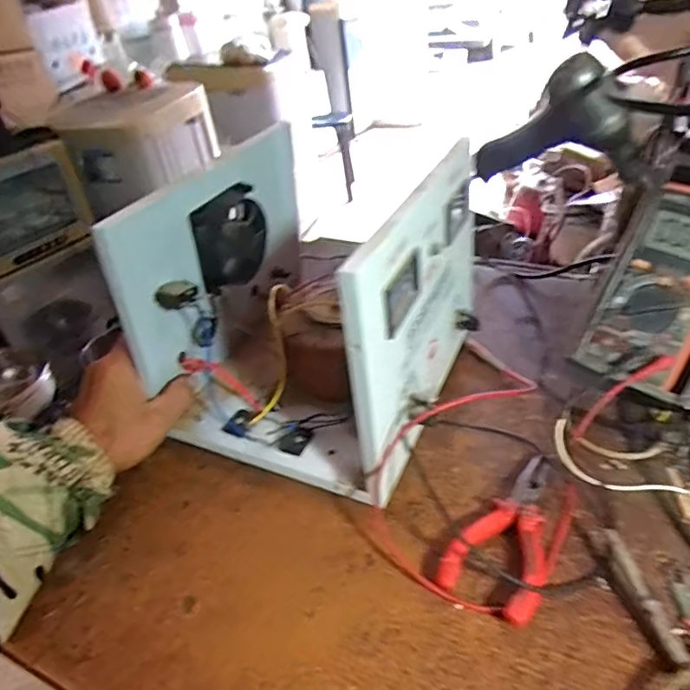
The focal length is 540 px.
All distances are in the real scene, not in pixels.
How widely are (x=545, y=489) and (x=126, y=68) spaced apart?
73.49 inches

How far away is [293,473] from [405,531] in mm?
103

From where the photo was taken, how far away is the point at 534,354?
0.573 meters

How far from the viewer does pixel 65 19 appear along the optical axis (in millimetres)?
1527

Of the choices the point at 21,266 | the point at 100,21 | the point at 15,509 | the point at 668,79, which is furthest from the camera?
the point at 100,21

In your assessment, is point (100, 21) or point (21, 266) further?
point (100, 21)

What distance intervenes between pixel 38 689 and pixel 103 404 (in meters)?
1.065

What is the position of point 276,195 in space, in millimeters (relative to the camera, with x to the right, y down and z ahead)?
(-71, -155, 557)

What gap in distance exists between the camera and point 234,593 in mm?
384

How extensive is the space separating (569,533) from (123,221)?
0.388 meters

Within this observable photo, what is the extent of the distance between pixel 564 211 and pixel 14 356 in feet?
6.076

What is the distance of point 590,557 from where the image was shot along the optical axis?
384 mm

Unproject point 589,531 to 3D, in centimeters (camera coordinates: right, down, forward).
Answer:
(18.0, 13.7, 39.5)

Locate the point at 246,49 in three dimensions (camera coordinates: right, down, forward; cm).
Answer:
(-36.9, -110.6, 201.3)

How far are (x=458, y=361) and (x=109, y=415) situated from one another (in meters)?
0.329

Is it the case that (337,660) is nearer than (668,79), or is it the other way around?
(337,660)

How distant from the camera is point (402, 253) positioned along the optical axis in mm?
353

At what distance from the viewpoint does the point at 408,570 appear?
1.274ft

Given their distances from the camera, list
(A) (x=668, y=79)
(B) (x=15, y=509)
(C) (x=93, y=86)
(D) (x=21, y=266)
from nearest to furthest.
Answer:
(B) (x=15, y=509) < (A) (x=668, y=79) < (D) (x=21, y=266) < (C) (x=93, y=86)

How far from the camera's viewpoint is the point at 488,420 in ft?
1.634

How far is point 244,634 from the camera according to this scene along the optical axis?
36.0 centimetres

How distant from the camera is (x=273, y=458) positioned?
46.2 centimetres

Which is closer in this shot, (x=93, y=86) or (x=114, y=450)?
(x=114, y=450)
